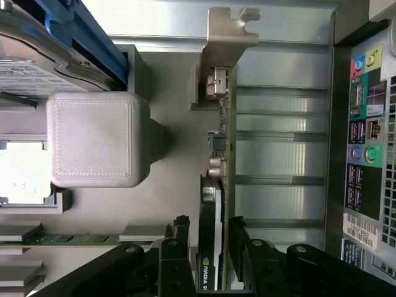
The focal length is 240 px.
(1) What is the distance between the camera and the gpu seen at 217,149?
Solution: About 0.14 meters
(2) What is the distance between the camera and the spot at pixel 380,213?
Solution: About 0.17 meters
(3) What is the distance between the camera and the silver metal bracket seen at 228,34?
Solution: About 0.09 meters
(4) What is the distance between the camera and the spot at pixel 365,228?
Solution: About 0.18 meters
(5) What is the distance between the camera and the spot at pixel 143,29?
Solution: About 0.21 meters
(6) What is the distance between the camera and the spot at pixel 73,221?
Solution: About 0.21 meters
